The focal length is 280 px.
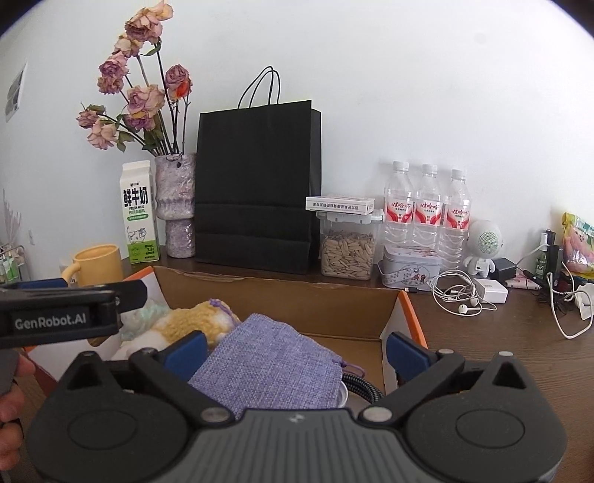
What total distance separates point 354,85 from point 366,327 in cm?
49.2

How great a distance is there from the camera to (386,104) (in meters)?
0.484

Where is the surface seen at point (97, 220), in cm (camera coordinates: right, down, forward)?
(-72.7, -17.4, 80.0)

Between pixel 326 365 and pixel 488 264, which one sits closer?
pixel 326 365

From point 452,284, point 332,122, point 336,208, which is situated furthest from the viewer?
point 332,122

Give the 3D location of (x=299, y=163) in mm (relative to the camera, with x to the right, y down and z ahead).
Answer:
(4, -185, 466)

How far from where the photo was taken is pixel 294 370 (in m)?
0.179

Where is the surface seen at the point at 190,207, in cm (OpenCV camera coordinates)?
(-23.4, -13.2, 56.3)

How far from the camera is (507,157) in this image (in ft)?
1.451

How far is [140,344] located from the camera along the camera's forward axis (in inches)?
7.95

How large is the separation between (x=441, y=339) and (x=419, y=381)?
301 millimetres

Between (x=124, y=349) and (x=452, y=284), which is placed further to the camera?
(x=452, y=284)

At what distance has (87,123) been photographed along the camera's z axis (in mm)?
479

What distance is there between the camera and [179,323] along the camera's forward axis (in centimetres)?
22.8

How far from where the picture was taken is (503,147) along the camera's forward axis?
1.437ft

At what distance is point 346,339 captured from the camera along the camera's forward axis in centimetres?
32.0

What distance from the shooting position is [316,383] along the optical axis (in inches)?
6.61

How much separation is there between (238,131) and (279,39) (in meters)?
0.275

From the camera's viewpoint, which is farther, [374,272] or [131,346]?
[374,272]

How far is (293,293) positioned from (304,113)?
321 mm

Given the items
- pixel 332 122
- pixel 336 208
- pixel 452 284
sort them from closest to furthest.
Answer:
pixel 336 208
pixel 452 284
pixel 332 122

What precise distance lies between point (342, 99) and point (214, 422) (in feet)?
2.000

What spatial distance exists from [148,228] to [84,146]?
609 mm
